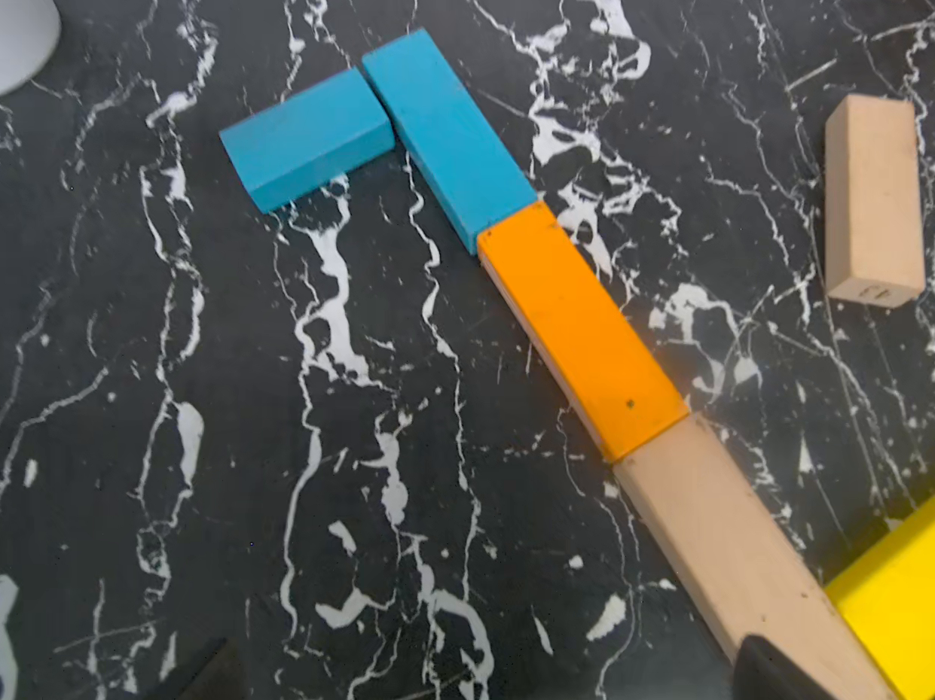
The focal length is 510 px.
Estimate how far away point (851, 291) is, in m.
0.178
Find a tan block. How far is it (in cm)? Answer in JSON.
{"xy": [873, 184], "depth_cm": 18.0}
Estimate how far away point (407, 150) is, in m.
0.207
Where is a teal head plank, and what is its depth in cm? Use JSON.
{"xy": [481, 187], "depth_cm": 18.4}
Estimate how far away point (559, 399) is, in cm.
17.5
